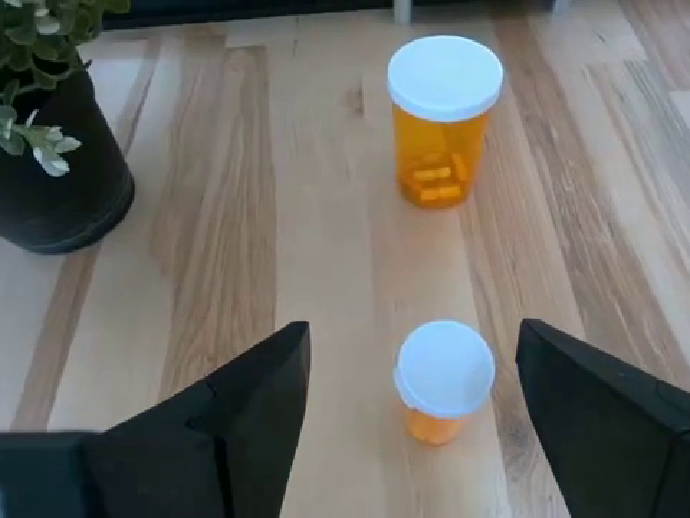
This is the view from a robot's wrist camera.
If the photo were rotated 180 degrees, would the potted plant be to the left or right of the small orange medicine bottle seen at <444, 66>? Return JSON.
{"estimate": "right"}
Would the dark pot seen at <52, 213> be cut away before the middle if you cropped the photo bit by bit from its right side? Return JSON.
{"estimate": "no"}
Which direction, right or left, in the image should the small orange medicine bottle seen at <444, 66> be carried to place it onto the potted plant? Return JSON.
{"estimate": "left"}
Would panning the wrist camera slightly right bring the dark pot seen at <52, 213> nearer the image centre? Return JSON.
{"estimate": "no"}
